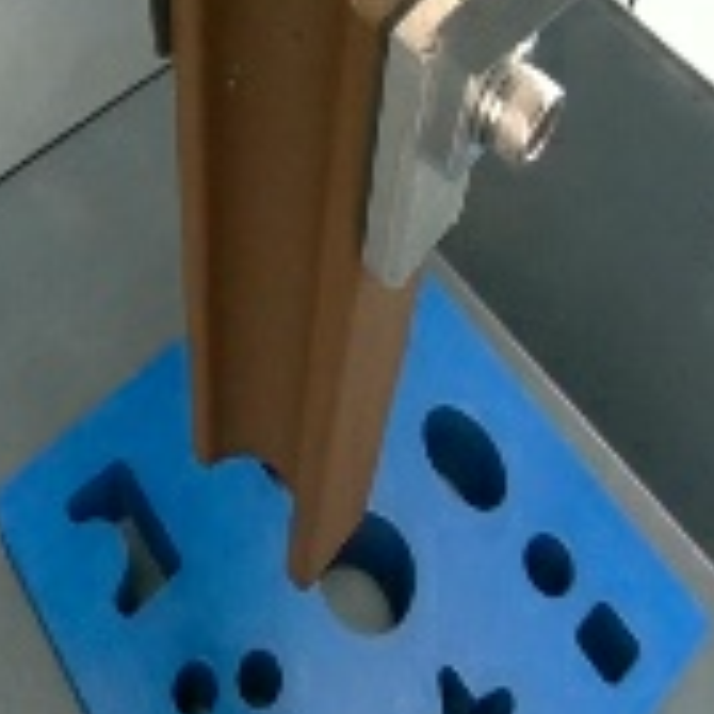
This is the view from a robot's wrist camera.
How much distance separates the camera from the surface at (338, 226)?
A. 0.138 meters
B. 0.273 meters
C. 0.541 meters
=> A.
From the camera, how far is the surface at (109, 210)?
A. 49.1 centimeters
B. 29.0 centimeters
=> A.
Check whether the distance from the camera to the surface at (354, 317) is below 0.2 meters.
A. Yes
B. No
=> A.
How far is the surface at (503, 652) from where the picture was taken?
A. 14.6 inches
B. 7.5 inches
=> A.
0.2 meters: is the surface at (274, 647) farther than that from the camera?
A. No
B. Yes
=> B.
